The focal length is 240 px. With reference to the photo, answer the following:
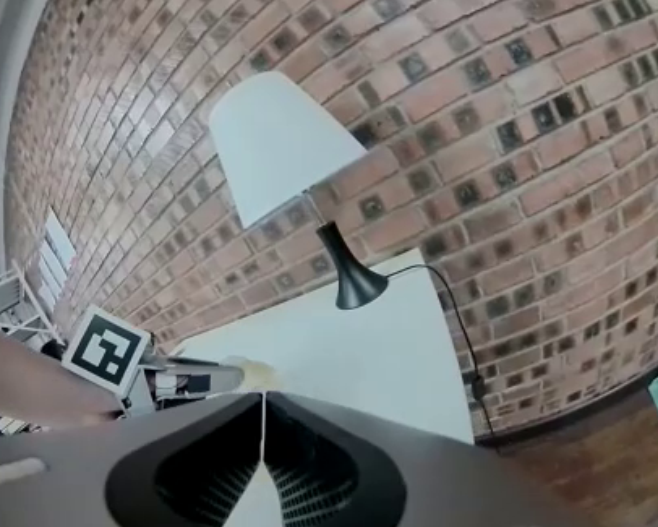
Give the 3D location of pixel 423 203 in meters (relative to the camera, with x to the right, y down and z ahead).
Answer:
(0.181, -0.112, 0.464)

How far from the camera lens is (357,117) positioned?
1.394 ft

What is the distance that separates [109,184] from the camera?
0.576m

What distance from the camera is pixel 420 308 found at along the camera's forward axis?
1.011 feet

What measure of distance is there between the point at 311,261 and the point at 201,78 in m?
0.492

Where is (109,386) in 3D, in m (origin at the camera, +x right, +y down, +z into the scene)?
(-0.184, 0.109, 0.140)

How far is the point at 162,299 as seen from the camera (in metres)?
0.716

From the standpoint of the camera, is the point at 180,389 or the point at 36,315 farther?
the point at 36,315

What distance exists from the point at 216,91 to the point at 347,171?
33.7 centimetres

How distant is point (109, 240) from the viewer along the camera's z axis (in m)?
0.671

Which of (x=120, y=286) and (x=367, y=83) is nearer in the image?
(x=367, y=83)

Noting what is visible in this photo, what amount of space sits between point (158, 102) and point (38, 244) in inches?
57.15

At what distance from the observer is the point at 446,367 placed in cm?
20.9

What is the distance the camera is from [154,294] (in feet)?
2.353

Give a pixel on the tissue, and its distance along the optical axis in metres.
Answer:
(250, 375), 0.267 metres

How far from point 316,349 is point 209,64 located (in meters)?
0.615

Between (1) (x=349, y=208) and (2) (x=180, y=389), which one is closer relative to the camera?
(2) (x=180, y=389)

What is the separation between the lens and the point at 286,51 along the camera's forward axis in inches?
15.31
